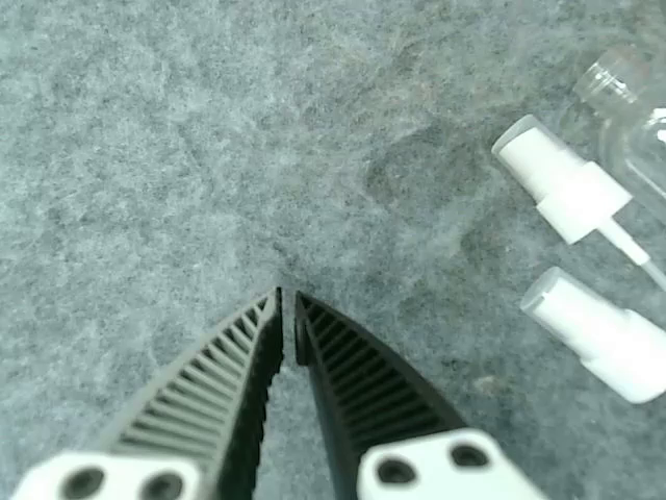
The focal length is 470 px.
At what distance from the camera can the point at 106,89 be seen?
6.28 inches

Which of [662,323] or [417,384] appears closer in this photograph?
[417,384]

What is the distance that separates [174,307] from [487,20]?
0.463 feet

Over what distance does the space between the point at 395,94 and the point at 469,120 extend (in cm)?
2.6

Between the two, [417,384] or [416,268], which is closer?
[417,384]

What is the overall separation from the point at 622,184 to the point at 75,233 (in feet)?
0.570

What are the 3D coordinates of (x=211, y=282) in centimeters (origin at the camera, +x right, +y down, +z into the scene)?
(-3.7, 0.9, 14.6)

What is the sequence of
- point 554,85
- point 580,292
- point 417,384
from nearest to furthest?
point 417,384 → point 580,292 → point 554,85

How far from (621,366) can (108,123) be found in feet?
0.565

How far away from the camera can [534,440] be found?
13.6 centimetres

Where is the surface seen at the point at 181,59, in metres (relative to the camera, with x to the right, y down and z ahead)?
(-0.051, -0.066, 0.161)

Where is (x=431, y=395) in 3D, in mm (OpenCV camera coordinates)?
(19, 28, 92)

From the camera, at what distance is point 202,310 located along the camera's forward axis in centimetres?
14.5

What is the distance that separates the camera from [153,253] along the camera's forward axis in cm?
14.8

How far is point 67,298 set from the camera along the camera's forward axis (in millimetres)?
146

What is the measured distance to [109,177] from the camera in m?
0.153

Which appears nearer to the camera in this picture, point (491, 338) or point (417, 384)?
point (417, 384)

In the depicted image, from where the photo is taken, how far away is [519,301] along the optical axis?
14.3 cm

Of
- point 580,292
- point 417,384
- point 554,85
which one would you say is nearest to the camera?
point 417,384

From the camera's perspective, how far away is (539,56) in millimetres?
158

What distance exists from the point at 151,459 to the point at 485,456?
0.052 meters

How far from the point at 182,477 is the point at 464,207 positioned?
112 millimetres

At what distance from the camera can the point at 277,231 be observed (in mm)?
149
